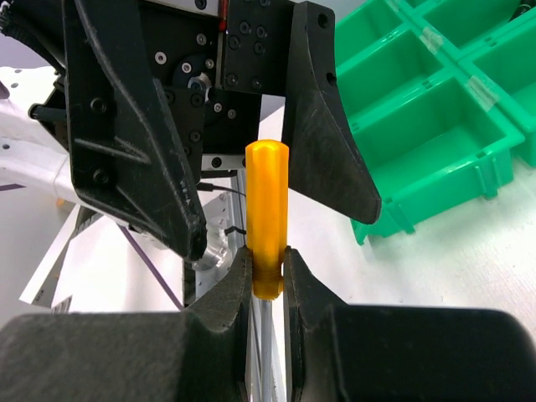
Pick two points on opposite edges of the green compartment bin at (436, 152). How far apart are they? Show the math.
Real size: about 12.7 cm
Opposite edges: (401, 101), (448, 207)
Size in pixels = sqrt((448 - 401)^2 + (207 - 101)^2) = 116 px
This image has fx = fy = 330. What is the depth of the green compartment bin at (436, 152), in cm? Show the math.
Distance from the camera = focal length * real size / size in pixels = 330 * 12.7 / 116 = 36.1 cm
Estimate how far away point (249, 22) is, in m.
0.164
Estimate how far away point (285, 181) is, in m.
0.132
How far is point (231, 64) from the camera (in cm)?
16.4
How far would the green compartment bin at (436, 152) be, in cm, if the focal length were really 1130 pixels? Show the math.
Distance from the camera = focal length * real size / size in pixels = 1130 * 12.7 / 116 = 123.7 cm
